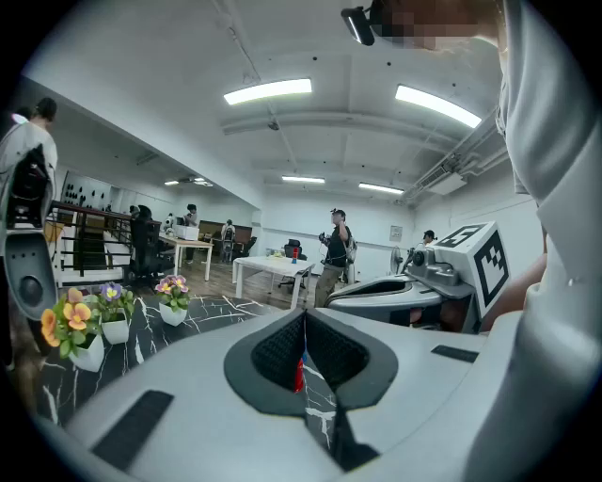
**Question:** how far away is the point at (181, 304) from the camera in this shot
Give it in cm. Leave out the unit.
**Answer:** 31.3

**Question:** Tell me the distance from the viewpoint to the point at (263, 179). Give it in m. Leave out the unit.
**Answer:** 4.751

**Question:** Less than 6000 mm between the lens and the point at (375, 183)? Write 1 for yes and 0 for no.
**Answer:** 1

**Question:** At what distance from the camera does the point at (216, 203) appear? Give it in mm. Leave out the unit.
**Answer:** 4940

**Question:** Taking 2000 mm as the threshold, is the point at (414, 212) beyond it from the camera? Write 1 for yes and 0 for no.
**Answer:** 1

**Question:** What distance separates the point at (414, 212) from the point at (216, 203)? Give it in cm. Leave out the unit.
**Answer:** 730.4

